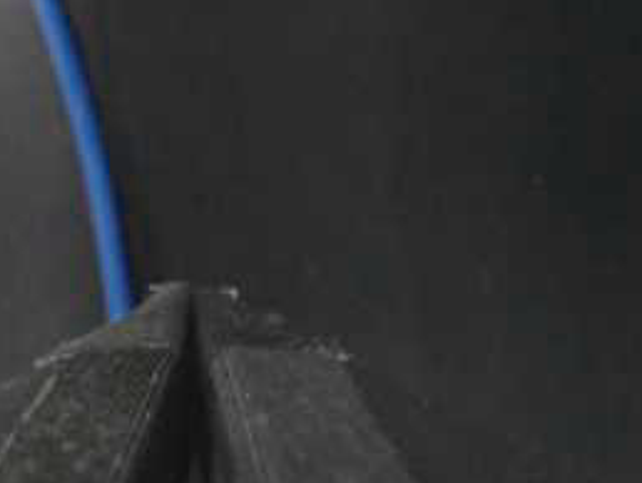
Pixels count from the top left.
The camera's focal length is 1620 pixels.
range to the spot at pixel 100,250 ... 11 in
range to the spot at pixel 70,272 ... 11 in
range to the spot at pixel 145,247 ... 11 in
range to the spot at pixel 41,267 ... 11 in
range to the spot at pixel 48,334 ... 11 in
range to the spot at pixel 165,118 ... 11 in
